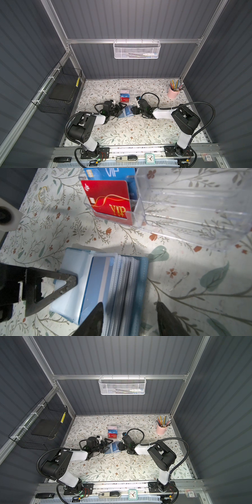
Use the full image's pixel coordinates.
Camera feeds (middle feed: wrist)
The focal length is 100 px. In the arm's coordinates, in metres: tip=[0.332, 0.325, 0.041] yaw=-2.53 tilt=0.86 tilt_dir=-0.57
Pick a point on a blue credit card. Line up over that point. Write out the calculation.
Blue credit card: pixel (96, 285)
Where the gripper would land: (135, 305)
Offset right in the picture ≈ -0.048 m
Offset up in the picture ≈ 0.020 m
Picture right, in the arm's axes = (cos(yaw), sin(yaw)) = (cos(-2.53), sin(-2.53)) = (-0.819, -0.574)
Picture up, in the arm's axes = (-sin(yaw), cos(yaw)) = (0.574, -0.819)
Move = offset right × picture right + offset up × picture up = -0.048 × (-0.819, -0.574) + 0.020 × (0.574, -0.819) = (0.051, 0.011) m
Target = tip + move = (0.332, 0.325) + (0.051, 0.011) = (0.383, 0.336) m
Distance to move = √(0.051² + 0.011²) = 0.052 m
Lined up before the move (within 0.02 m)? 0.052 ≥ 0.02, so no
